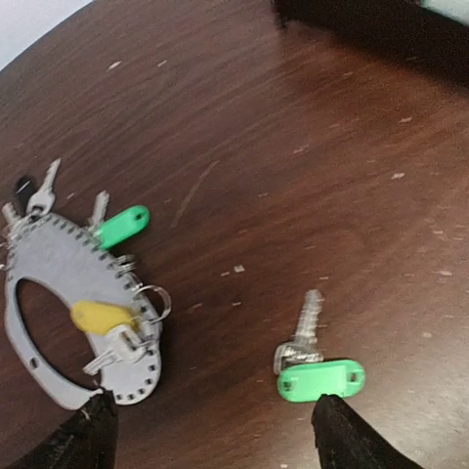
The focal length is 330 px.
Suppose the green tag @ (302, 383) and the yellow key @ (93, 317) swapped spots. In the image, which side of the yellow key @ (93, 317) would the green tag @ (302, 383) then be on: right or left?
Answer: left
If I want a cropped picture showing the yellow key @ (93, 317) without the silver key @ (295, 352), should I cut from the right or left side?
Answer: right
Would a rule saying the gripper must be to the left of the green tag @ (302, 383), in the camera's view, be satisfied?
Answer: yes
